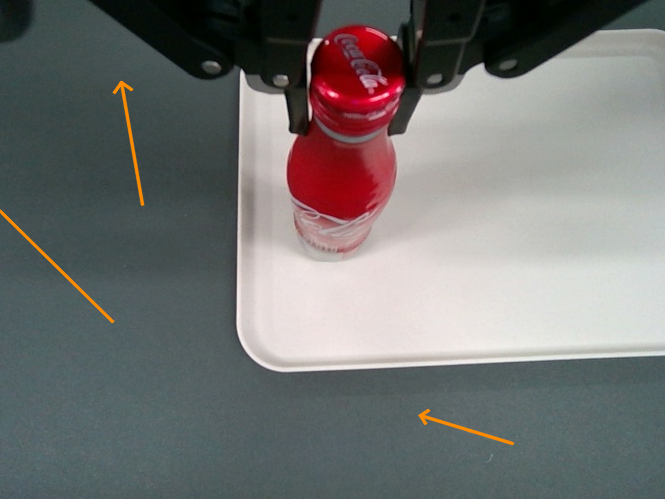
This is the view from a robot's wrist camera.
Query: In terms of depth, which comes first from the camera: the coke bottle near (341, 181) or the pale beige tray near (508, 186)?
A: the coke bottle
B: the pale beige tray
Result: A: the coke bottle
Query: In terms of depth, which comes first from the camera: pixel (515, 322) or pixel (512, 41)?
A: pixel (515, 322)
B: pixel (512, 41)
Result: B: pixel (512, 41)
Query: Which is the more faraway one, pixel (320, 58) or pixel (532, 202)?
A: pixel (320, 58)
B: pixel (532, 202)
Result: B: pixel (532, 202)
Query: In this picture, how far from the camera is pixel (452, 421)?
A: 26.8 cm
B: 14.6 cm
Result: A: 26.8 cm
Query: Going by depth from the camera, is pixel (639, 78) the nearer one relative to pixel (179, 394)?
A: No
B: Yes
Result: A: No
